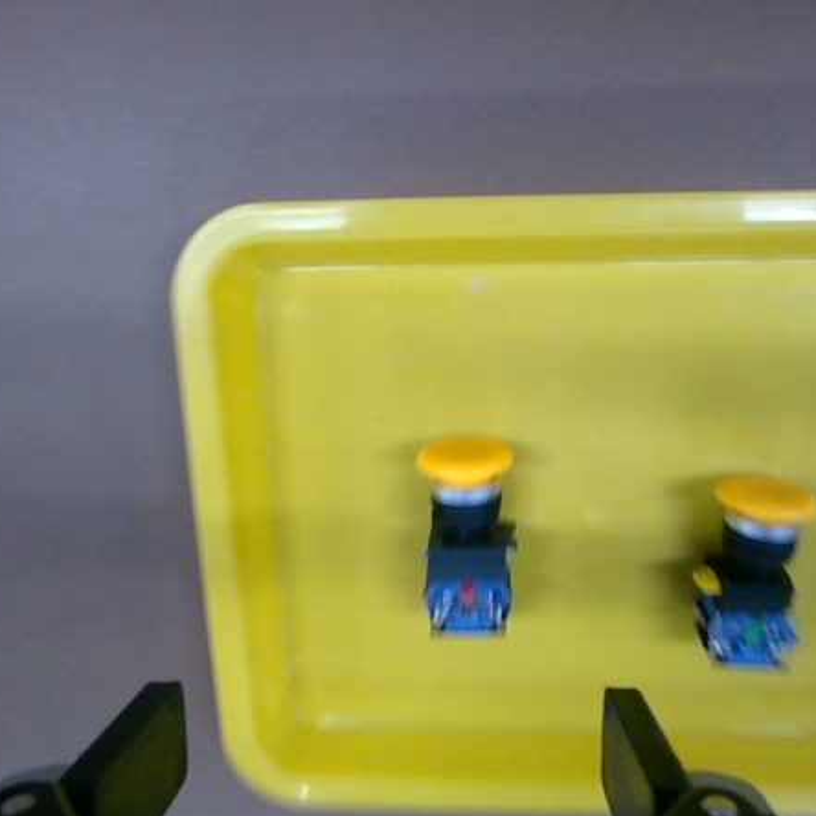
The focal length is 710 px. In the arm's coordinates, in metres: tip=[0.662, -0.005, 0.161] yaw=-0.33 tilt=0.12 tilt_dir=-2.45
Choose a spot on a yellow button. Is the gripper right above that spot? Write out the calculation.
Yellow button: pixel (473, 460)
Spot straight below the gripper: (437, 523)
Gap right in the image ≈ 0.015 m
Gap up in the image ≈ 0.025 m
Image right, in the arm's axes = (cos(yaw), sin(yaw)) = (cos(-0.33), sin(-0.33)) = (0.946, -0.324)
Image up, in the arm's axes = (-sin(yaw), cos(yaw)) = (0.324, 0.946)
Move = gap right × image right + gap up × image up = 0.015 × (0.946, -0.324) + 0.025 × (0.324, 0.946) = (0.022, 0.019) m
Goal = tip + move = (0.662, -0.005) + (0.022, 0.019) = (0.684, 0.014) m
Distance to move = √(0.022² + 0.019²) = 0.029 m
Lined up (within 0.02 m)? 0.029 ≥ 0.02, so no
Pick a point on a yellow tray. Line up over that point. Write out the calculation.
Yellow tray: pixel (653, 344)
Spot straight below the gripper: (437, 523)
Gap right in the image ≈ 0.090 m
Gap up in the image ≈ 0.069 m
Image right, in the arm's axes = (cos(yaw), sin(yaw)) = (cos(-0.33), sin(-0.33)) = (0.946, -0.324)
Image up, in the arm's axes = (-sin(yaw), cos(yaw)) = (0.324, 0.946)
Move = gap right × image right + gap up × image up = 0.090 × (0.946, -0.324) + 0.069 × (0.324, 0.946) = (0.107, 0.036) m
Goal = tip + move = (0.662, -0.005) + (0.107, 0.036) = (0.769, 0.031) m
Distance to move = √(0.107² + 0.036²) = 0.113 m
Lined up before moving (within 0.02 m)? 0.113 ≥ 0.02, so no
